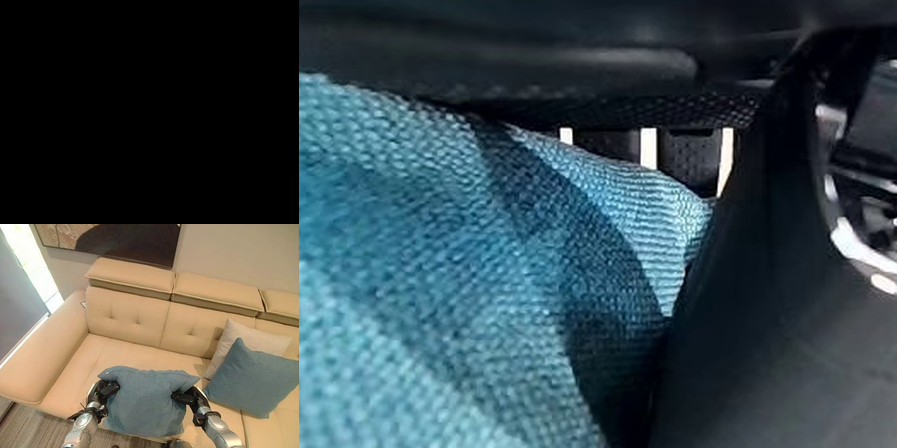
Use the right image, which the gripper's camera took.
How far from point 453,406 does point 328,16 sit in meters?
0.052

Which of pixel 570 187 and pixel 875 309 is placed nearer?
pixel 875 309

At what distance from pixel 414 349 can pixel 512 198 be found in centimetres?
2.4

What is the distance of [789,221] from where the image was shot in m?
0.059

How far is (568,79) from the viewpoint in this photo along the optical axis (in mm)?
73

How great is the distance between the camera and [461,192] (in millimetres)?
79

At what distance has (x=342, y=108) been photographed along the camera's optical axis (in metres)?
0.078

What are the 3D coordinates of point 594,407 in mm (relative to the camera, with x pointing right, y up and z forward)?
(0, -25, 76)

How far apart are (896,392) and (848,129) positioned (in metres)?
0.033

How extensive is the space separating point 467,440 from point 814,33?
0.223 ft

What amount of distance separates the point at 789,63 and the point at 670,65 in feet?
0.054

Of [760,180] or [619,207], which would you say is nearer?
[760,180]

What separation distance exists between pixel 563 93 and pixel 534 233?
0.070 feet

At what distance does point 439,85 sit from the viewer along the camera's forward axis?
75 mm

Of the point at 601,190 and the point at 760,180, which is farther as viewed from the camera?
the point at 601,190

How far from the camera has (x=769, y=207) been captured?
0.200 feet

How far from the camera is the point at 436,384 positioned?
7.2 centimetres

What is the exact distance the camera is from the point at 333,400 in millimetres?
68

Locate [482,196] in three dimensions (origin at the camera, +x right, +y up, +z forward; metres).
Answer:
(-0.016, 0.004, 0.080)

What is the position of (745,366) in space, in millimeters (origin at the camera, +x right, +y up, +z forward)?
(19, -19, 67)

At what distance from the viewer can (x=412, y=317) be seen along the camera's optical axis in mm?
72
